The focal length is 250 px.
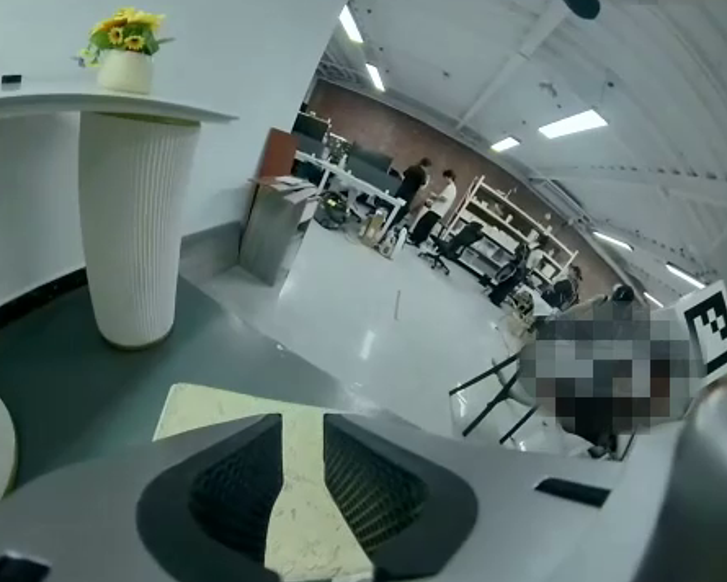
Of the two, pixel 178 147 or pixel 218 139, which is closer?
pixel 178 147

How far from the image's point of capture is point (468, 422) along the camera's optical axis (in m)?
1.669

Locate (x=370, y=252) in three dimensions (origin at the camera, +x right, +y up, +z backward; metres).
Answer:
(0.097, 0.532, -3.425)

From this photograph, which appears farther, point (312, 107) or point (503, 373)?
point (312, 107)

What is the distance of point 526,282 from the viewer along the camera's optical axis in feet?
16.992

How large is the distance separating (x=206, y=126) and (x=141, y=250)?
772mm

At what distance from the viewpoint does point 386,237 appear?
11.571 ft

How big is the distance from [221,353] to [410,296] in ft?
7.888

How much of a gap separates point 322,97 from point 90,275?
687.4cm

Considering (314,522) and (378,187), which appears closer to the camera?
(314,522)

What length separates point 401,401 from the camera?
151.3 centimetres

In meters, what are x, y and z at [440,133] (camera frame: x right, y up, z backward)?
(1.887, 3.614, -5.199)

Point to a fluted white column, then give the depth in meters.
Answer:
(136, 224), 0.394 meters

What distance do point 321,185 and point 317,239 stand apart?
1.180 m

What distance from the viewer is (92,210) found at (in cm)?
32.2

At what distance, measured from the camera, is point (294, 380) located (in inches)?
34.08

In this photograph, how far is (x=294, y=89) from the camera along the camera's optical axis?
4.139 feet

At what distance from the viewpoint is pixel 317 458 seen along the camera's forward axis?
302 mm
